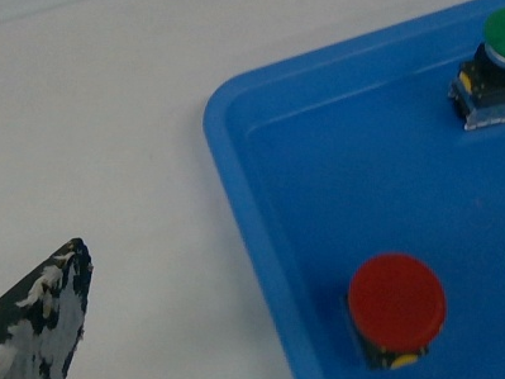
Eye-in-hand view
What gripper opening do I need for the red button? About 3.8 cm.
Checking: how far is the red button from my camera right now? About 20.5 cm.
